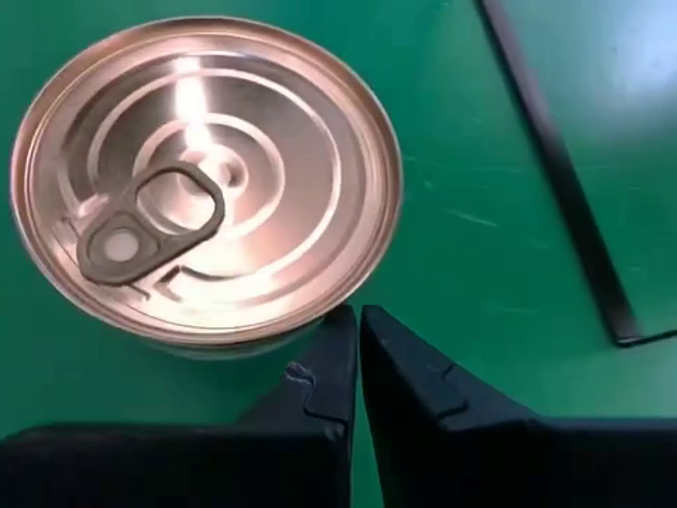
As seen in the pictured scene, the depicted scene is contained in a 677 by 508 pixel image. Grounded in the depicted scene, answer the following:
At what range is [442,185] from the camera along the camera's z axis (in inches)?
6.51

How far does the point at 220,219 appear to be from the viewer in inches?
3.78

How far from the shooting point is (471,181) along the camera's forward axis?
0.169m

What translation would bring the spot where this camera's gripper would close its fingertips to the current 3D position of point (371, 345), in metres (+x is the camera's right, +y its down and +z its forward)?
(0.000, 0.000, -0.021)

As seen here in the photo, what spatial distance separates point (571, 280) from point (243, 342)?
0.121 m

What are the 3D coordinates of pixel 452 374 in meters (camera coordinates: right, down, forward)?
(0.018, 0.019, 0.072)

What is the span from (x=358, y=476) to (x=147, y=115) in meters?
0.105

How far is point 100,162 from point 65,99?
0.017 meters

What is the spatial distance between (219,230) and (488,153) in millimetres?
118

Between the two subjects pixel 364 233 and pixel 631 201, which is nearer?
pixel 364 233

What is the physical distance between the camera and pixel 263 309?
0.094 metres

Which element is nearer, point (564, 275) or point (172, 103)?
point (172, 103)

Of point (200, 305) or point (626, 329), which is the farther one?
point (626, 329)

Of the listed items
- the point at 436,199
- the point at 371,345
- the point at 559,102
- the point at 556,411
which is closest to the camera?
the point at 371,345

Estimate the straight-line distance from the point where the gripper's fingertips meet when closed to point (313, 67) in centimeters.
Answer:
6.5

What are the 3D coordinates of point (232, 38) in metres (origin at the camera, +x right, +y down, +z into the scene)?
(-0.026, -0.052, 0.110)

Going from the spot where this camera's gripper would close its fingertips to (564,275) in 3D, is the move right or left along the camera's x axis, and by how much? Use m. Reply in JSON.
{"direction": "right", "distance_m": 0.071}

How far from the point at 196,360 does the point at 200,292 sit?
41 mm

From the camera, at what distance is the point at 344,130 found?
0.357ft

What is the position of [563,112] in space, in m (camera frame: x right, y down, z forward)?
(0.092, -0.058, 0.191)

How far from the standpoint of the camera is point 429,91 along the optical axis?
0.598 ft

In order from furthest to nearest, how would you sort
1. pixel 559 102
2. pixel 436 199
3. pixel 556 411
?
1. pixel 559 102
2. pixel 436 199
3. pixel 556 411

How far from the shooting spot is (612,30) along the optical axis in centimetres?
21.9

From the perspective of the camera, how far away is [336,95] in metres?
0.111

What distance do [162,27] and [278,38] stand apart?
0.027m

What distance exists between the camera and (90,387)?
11.9 centimetres

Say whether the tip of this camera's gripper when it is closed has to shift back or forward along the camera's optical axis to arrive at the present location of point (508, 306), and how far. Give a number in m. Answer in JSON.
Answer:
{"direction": "forward", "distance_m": 0.042}
